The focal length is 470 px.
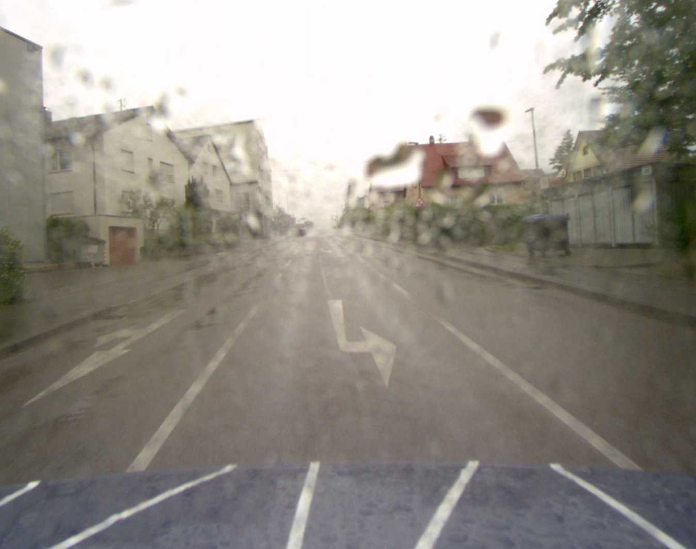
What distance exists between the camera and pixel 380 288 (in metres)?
11.4

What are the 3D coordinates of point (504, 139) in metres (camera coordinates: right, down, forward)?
(16.96, -15.04, 51.91)

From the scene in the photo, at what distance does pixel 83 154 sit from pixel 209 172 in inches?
872

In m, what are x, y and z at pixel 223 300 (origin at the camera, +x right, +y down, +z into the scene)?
(-2.96, 0.58, 10.91)

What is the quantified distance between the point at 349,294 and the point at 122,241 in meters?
19.8

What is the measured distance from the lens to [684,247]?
39.6 feet

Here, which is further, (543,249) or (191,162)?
(191,162)

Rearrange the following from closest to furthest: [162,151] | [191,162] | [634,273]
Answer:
[634,273] < [162,151] < [191,162]

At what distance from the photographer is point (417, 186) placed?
165 ft

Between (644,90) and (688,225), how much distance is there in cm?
440

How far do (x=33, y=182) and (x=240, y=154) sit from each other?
142 feet

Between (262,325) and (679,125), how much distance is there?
8287 millimetres

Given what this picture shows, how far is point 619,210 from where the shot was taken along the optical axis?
46.9 feet

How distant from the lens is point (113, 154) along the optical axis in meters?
28.2

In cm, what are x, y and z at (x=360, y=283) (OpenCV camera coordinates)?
(29, 20, 1284)

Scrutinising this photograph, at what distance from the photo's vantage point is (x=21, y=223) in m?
20.0

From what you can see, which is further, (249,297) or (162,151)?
(162,151)

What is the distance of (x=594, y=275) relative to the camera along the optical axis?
11.4m

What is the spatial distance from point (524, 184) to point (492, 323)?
44330mm

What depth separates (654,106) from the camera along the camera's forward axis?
371 inches

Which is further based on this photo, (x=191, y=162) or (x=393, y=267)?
(x=191, y=162)

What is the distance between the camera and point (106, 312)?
9.47 m

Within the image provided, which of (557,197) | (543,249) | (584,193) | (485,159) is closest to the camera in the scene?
(543,249)
